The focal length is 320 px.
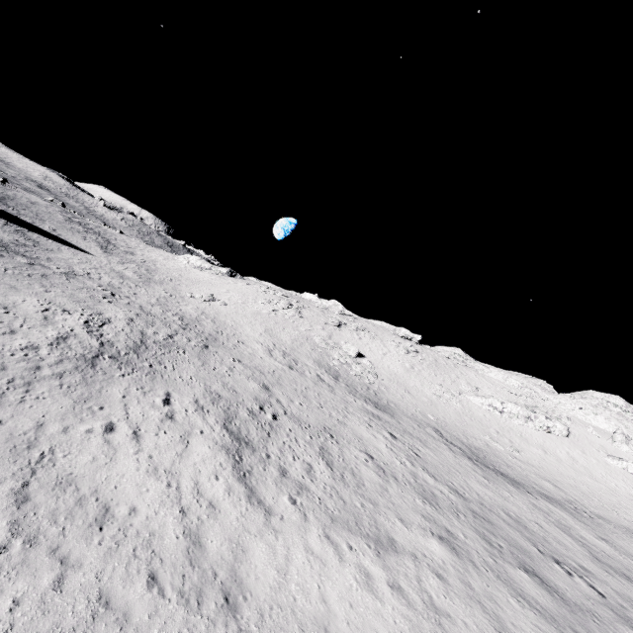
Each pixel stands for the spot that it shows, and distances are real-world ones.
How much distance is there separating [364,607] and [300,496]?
4463 millimetres

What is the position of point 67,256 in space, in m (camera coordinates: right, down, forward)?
(-27.39, -6.59, 34.84)

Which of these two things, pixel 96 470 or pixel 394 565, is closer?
pixel 96 470

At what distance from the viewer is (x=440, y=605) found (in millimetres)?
10227

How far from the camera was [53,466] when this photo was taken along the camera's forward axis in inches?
383

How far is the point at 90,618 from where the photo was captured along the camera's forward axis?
6598 millimetres

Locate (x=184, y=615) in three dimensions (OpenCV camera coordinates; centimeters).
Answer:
(-309, 699, 740)

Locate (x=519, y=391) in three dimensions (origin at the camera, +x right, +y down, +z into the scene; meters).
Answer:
(34.06, 12.51, 53.03)

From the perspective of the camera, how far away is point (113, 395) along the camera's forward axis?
14266 millimetres

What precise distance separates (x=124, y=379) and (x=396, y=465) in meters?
15.8

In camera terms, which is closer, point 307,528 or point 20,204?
point 307,528

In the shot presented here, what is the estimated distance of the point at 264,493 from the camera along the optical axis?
492 inches

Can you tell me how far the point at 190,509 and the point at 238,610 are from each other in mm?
3389

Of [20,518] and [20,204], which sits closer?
[20,518]

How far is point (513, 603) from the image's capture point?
11461 mm

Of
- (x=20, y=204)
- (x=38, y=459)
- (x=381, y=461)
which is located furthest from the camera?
(x=20, y=204)

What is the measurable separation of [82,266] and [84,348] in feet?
74.7

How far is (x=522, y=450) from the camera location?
1407 inches

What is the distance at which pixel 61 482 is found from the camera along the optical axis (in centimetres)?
932

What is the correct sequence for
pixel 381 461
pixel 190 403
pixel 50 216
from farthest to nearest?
pixel 50 216 → pixel 381 461 → pixel 190 403

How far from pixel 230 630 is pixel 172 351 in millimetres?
16812

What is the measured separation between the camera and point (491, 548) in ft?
47.1

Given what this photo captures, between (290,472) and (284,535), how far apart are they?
3610mm
